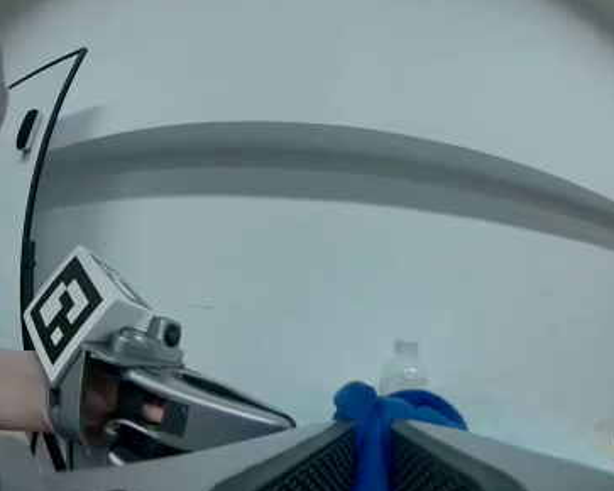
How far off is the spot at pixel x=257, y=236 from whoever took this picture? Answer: Somewhere near 0.773 meters.
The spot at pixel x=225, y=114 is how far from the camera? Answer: 0.667 meters.
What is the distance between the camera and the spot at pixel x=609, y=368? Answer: Around 0.588 meters.
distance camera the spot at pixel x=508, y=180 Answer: Estimated at 0.711 meters.
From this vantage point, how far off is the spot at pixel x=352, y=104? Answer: Roughly 0.651 meters.
